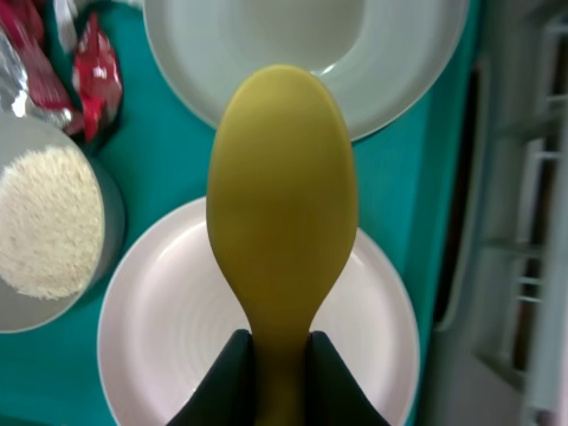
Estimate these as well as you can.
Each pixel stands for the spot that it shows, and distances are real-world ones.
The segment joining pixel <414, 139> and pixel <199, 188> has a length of 13.8 centimetres.
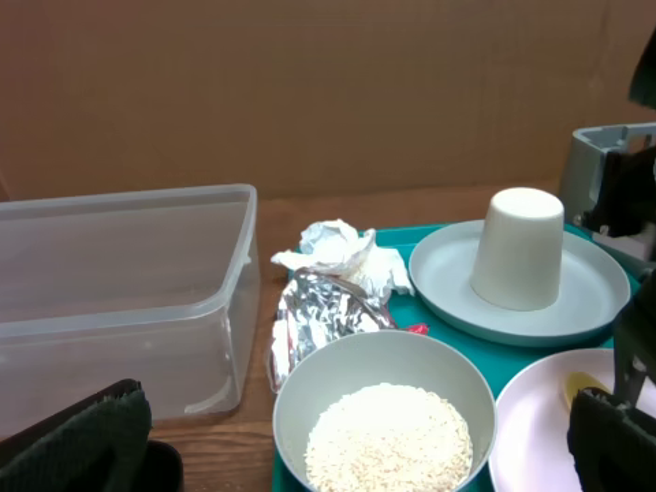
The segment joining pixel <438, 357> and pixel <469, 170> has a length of 39.8 centimetres.
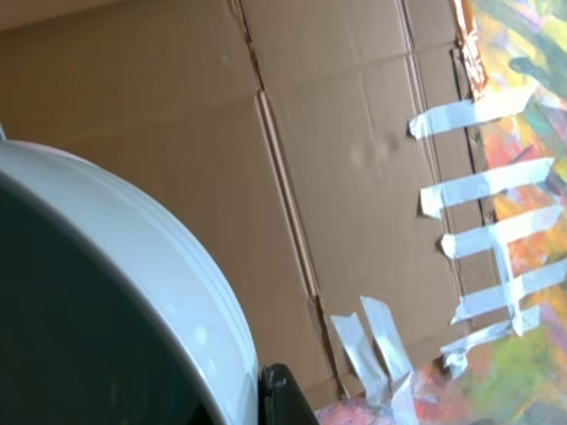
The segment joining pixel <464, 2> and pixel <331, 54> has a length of 29.6 centimetres.
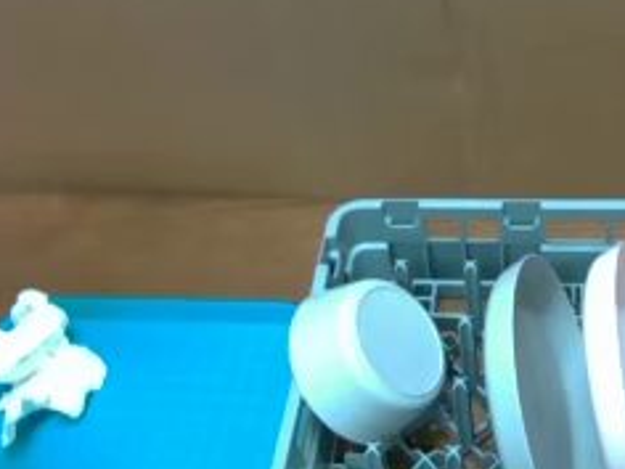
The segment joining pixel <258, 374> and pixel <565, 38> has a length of 36.4 centimetres.
